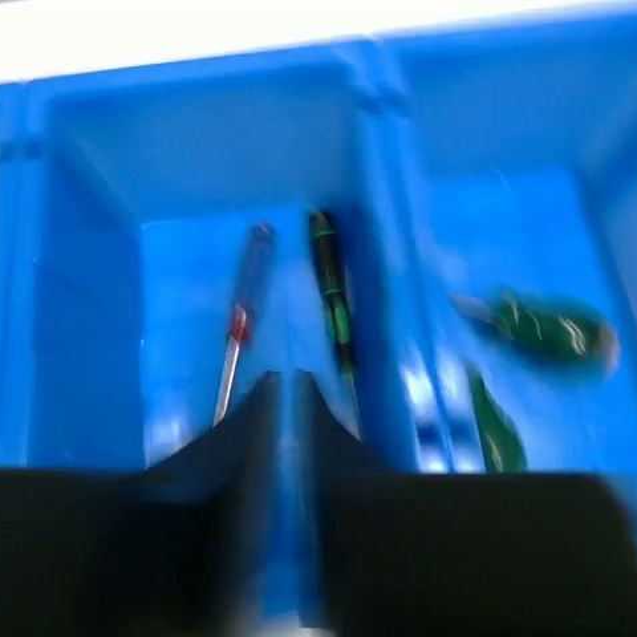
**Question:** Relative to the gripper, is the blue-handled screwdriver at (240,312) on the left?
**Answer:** Yes.

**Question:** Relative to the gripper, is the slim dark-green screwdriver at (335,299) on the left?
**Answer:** No.

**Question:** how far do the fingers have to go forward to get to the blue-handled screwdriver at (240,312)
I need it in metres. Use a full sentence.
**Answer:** The forward distance from the fingertips along the tool axis to the blue-handled screwdriver at (240,312) is 0.115 metres.

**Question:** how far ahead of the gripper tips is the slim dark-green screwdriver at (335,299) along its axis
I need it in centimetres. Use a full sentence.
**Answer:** The approach depth from the fingertips to the slim dark-green screwdriver at (335,299) is about 11.9 centimetres.

